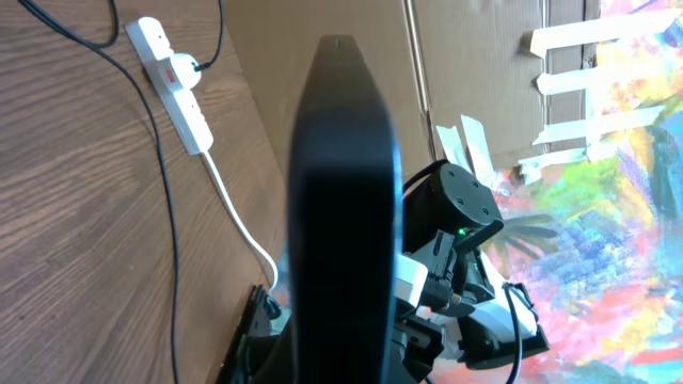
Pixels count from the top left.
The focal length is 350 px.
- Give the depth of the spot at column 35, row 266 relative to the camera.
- The z-distance from the camera to the spot at column 35, row 266 is 0.297 m.
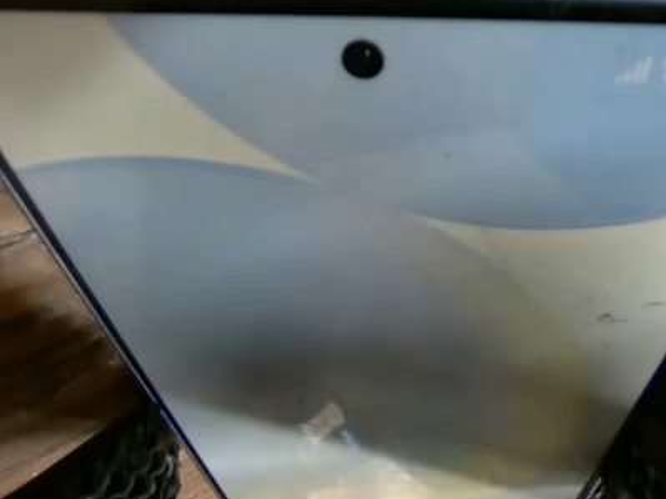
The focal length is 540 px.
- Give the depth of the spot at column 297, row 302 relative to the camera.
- The z-distance from the camera to the spot at column 297, row 302 is 0.068 m.
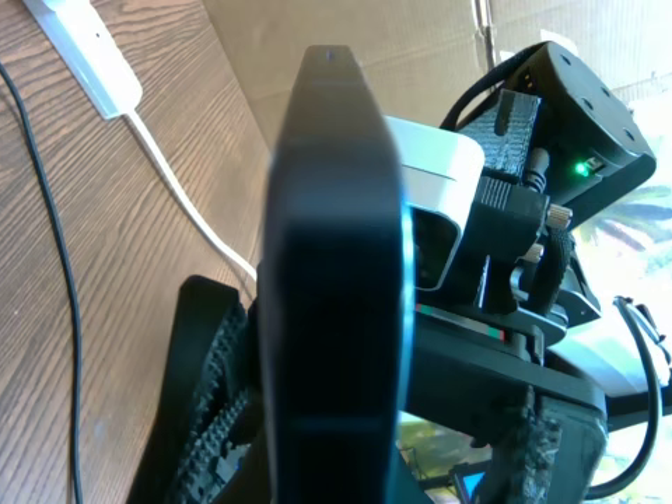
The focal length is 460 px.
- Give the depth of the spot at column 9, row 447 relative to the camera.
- The z-distance from the camera to the spot at column 9, row 447 is 0.301 m.
